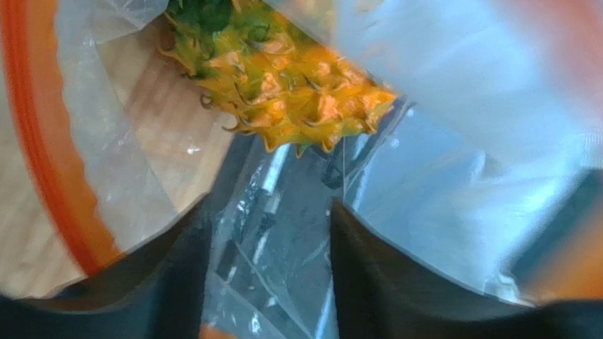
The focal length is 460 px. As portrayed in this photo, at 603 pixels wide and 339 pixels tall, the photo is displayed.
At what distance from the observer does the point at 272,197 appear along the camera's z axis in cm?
29.1

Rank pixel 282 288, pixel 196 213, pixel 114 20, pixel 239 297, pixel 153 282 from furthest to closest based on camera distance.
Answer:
pixel 282 288, pixel 239 297, pixel 114 20, pixel 196 213, pixel 153 282

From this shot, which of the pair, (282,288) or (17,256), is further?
(282,288)

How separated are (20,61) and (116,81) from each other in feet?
0.161

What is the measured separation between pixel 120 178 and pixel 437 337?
17.2cm

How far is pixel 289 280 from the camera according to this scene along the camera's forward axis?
0.313 metres

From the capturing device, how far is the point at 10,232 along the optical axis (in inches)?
6.18

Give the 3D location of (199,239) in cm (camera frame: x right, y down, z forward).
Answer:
(-2.4, 1.7, 10.8)

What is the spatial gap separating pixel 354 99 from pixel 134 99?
0.097 metres

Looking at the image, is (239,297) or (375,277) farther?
(239,297)

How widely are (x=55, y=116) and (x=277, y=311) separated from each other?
199mm

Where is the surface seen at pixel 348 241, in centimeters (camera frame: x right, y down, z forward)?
(1.1, 1.7, 10.7)

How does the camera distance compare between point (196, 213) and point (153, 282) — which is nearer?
point (153, 282)

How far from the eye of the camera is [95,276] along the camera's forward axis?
82 mm

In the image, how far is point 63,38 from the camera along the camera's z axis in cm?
16.2

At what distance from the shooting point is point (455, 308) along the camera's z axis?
0.066 m

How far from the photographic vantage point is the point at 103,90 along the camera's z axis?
18.1 centimetres

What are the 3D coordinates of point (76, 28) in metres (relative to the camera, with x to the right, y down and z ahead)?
(-0.086, -0.054, 0.166)

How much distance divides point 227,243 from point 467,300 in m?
0.201

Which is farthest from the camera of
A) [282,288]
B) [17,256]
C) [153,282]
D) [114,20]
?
[282,288]

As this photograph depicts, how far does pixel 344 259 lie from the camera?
0.106m

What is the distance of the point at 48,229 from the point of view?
0.553 feet

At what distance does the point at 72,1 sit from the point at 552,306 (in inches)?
7.09
